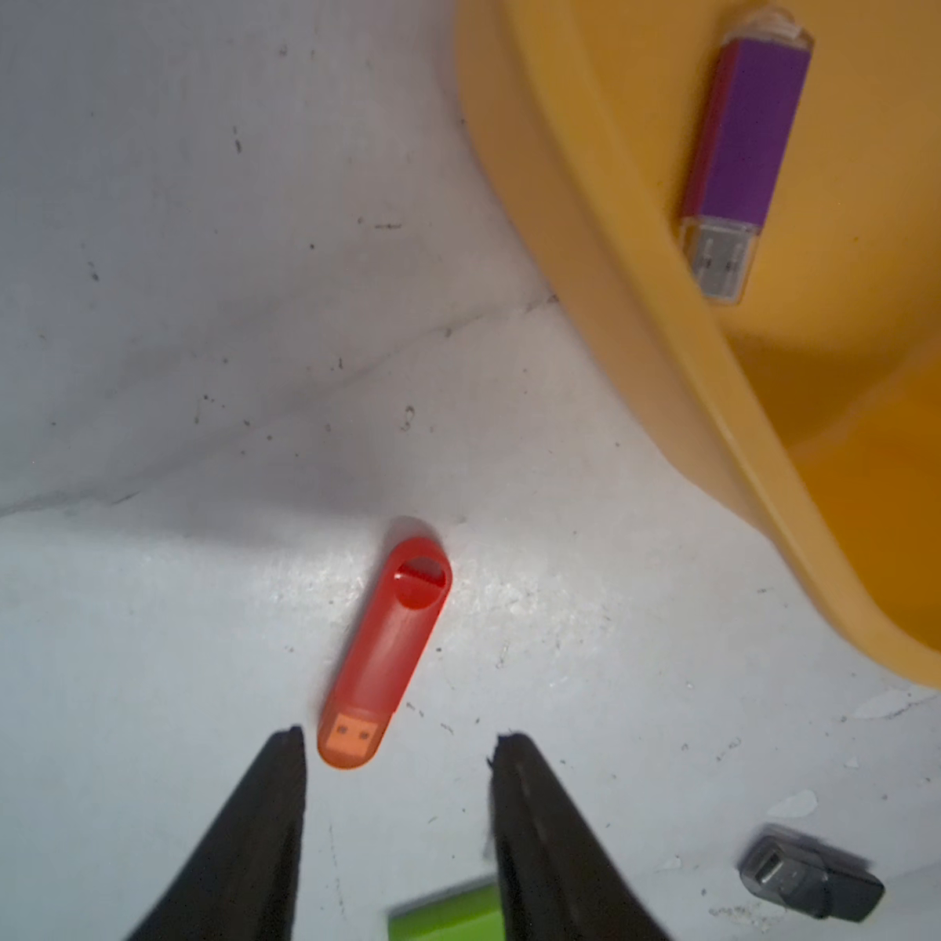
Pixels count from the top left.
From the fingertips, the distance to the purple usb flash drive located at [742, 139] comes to 5.1 in.
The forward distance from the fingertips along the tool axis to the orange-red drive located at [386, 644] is 1.5 in.
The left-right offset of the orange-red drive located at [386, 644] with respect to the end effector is 0.2 in to the left.
